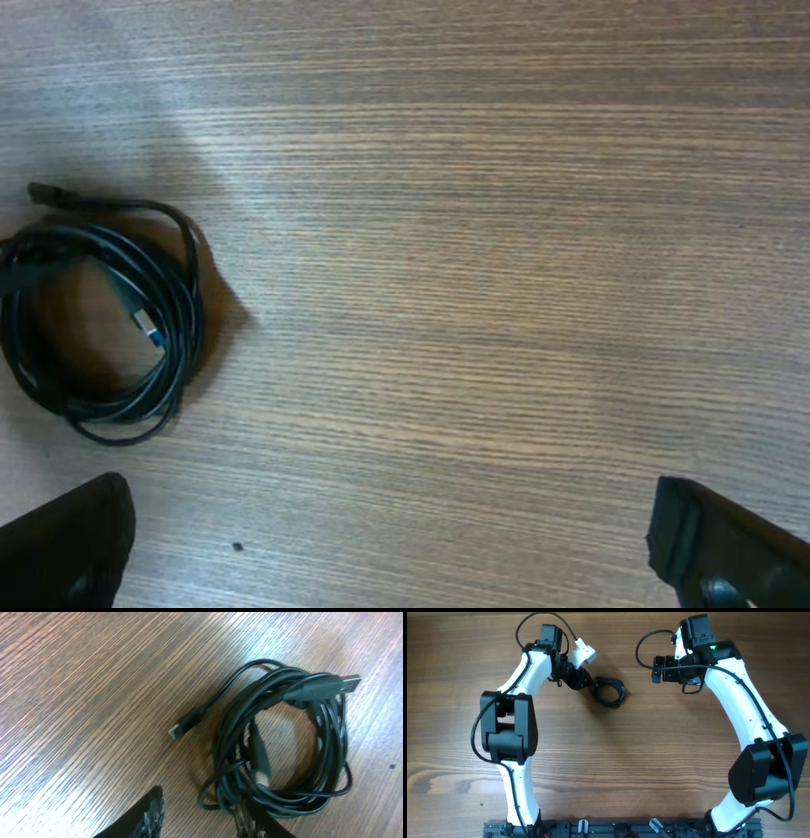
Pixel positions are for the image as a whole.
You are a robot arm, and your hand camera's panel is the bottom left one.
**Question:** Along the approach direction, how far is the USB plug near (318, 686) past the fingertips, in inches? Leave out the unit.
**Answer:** 2.0

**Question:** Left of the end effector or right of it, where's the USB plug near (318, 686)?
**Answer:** right

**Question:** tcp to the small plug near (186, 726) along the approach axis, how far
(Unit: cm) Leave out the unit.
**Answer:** 4.8

